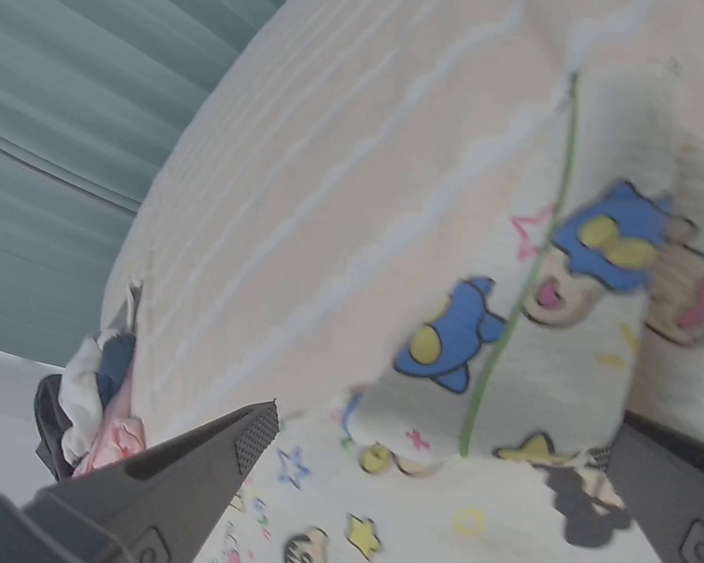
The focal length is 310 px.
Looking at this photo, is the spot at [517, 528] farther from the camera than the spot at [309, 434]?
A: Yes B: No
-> B: No
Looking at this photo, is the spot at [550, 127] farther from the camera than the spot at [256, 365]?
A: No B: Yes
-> A: No
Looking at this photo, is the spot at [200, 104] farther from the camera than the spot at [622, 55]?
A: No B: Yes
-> B: Yes
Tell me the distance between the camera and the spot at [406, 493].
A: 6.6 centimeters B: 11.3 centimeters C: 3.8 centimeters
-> B: 11.3 centimeters
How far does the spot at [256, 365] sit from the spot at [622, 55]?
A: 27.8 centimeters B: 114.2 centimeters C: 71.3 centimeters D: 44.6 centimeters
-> A: 27.8 centimeters
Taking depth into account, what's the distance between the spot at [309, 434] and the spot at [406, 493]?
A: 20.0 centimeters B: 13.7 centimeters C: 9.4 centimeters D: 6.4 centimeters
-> D: 6.4 centimeters
